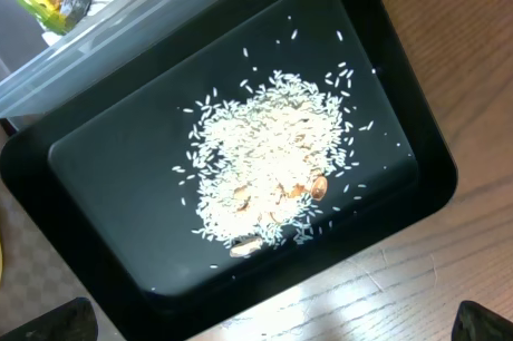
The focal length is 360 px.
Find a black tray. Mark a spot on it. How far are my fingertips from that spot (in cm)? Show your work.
Where the fingertips would meet: pixel (269, 331), depth ≈ 9.5 cm
Black tray: pixel (90, 179), depth ≈ 28.1 cm
Ahead = object depth − fingertip depth = 28.1 − 9.5 = 18.6 cm
Right of the fingertips ≈ -13.9 cm
Down from the fingertips ≈ -5.0 cm
Straight-line distance = √(ahead² + right² + down²) = √(18.6² + (-13.9)² + (-5.0)²) = 23.8 cm
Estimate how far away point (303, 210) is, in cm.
28.5
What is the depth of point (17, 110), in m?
0.210
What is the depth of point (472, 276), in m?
0.305
